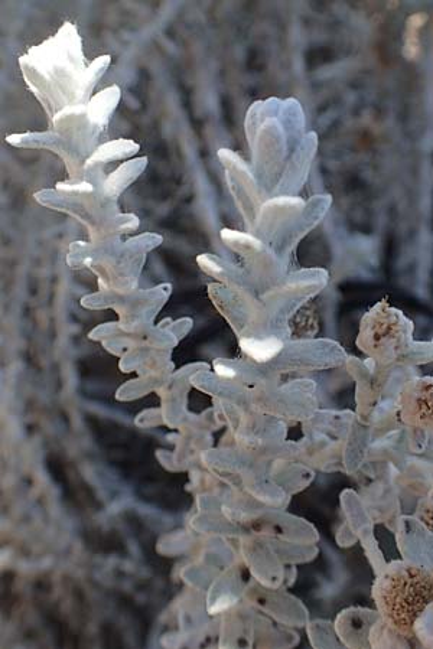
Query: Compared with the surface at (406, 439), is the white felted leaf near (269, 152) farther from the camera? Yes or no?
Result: no
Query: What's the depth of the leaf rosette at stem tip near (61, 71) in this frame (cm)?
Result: It's about 20.1 cm away.
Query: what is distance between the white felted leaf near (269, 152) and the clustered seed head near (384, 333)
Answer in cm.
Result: My estimate is 3.5 cm.
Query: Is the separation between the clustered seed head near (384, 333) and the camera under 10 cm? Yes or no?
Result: no
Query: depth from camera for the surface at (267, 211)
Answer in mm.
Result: Roughly 183 mm.
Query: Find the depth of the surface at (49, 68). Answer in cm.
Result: About 20.0 cm from the camera.
